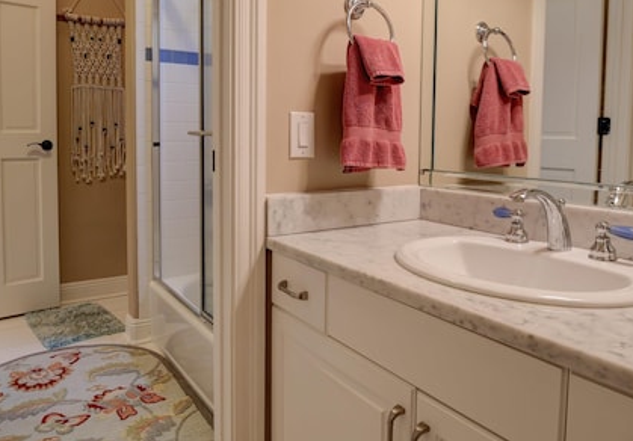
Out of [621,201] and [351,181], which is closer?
[621,201]

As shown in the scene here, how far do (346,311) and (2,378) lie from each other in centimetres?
197

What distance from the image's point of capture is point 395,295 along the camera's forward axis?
0.88 meters

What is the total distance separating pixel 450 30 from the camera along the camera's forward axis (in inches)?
56.6

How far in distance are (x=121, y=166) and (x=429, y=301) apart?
2934 mm

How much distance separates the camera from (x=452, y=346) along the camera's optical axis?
784 millimetres

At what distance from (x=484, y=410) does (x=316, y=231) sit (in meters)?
0.67

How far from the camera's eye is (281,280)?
1249mm

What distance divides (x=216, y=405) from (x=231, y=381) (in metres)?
0.11

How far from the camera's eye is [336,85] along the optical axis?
1341mm

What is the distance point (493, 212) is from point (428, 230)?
0.18 metres

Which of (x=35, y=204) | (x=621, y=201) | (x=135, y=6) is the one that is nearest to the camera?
(x=621, y=201)

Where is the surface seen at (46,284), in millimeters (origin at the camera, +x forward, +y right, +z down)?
(3198, -1494, 346)

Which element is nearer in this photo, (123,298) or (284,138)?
(284,138)

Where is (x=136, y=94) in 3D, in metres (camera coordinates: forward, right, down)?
(2.54, -0.83, -0.60)

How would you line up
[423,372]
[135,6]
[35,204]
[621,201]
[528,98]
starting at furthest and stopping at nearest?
[35,204]
[135,6]
[528,98]
[621,201]
[423,372]

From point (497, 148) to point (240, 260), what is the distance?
2.40 ft

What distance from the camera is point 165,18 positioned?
2.49 m

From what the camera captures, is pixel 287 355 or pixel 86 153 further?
pixel 86 153

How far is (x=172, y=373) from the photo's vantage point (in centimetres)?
238

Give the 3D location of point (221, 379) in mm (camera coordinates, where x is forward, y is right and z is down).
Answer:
(1373, -227, 389)

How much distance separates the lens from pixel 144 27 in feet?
8.26

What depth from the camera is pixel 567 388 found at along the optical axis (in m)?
0.62
